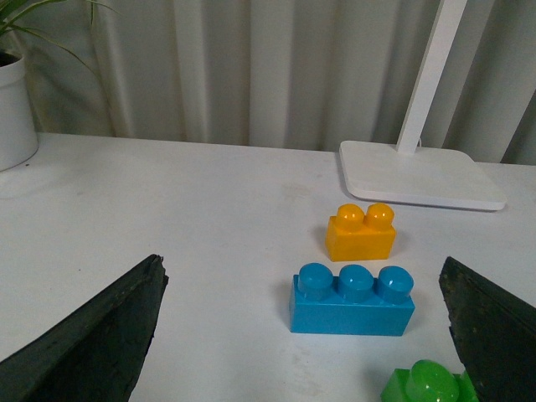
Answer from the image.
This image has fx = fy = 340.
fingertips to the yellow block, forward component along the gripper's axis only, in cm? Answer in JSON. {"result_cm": 20.0}
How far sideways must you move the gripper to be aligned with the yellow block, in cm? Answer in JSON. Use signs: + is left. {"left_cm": -8.4}
